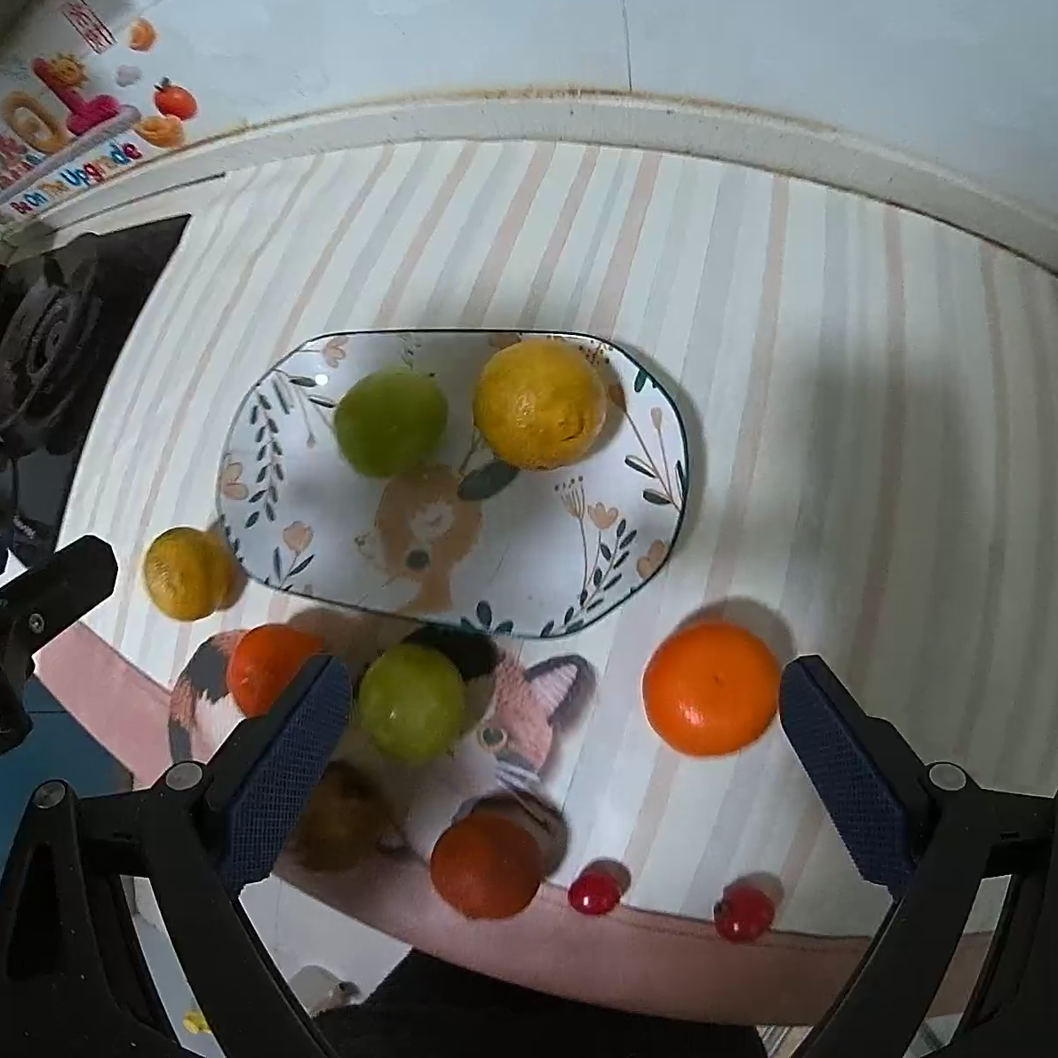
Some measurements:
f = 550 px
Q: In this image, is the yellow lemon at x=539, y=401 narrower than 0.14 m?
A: Yep
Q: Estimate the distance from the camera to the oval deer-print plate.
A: Around 0.286 m
